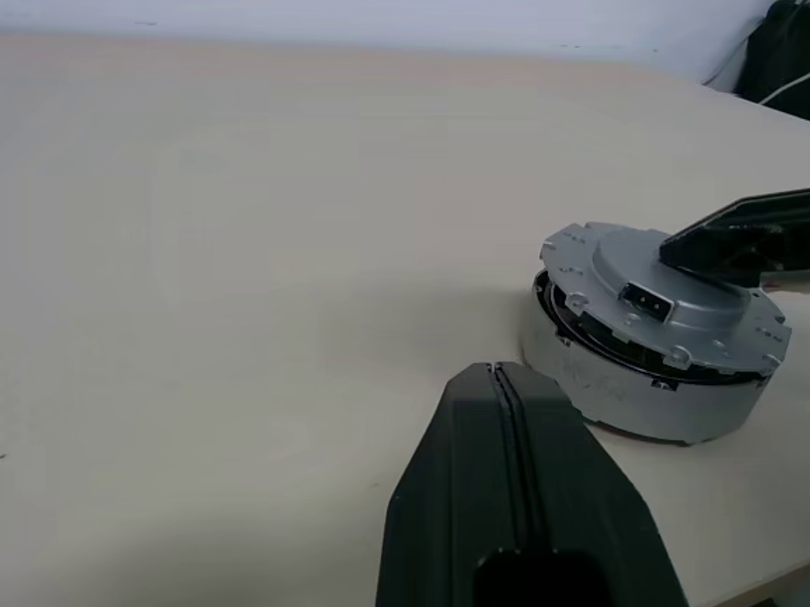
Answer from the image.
check: width of the motor housing seen at column 638, row 397 < 20 cm? Write 1 for yes and 0 for no.
1
What depth would a depth sensor at the camera report for the motor housing seen at column 638, row 397?
17.9 cm
How far from the camera would you say the silver-grey lid seen at column 659, row 299 is?
17.6 cm
